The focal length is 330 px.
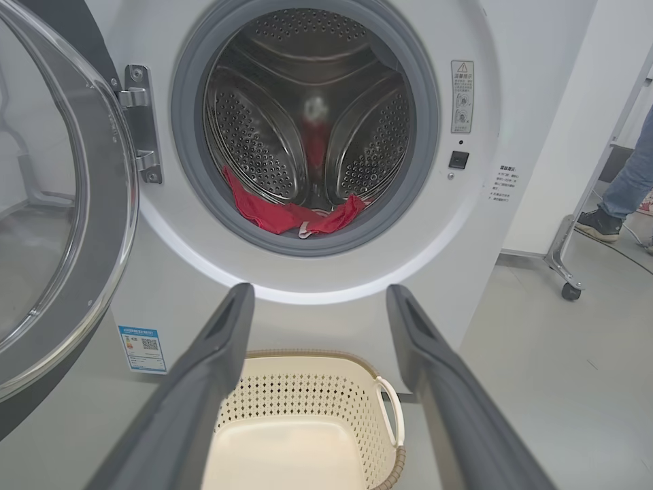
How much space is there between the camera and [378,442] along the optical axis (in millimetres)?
461

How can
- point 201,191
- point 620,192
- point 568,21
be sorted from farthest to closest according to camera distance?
1. point 620,192
2. point 201,191
3. point 568,21

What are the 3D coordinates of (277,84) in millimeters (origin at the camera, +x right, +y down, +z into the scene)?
(-97, -315, 663)

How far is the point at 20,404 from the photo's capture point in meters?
0.27

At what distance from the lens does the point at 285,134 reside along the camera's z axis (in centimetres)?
71.9

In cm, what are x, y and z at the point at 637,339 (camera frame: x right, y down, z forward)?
(88.8, 26.7, 89.7)

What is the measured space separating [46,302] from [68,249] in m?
0.05

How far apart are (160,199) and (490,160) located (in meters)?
0.43

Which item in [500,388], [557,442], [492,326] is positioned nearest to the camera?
[557,442]

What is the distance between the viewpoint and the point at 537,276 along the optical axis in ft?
3.80

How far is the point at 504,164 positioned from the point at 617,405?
2.194 feet

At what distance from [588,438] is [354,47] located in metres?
0.87

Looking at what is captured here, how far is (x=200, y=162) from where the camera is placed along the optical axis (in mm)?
434

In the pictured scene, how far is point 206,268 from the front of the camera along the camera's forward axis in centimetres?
48.8

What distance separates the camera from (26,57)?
0.24 metres

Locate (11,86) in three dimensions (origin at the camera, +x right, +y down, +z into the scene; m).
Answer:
(-0.235, -0.119, 0.240)

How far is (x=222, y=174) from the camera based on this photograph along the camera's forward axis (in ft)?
1.66

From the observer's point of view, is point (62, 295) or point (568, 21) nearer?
point (62, 295)

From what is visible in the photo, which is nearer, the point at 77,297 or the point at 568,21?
the point at 77,297

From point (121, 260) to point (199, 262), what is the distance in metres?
0.21

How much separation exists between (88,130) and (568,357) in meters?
1.04

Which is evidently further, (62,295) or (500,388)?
(500,388)

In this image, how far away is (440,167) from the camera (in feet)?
1.40
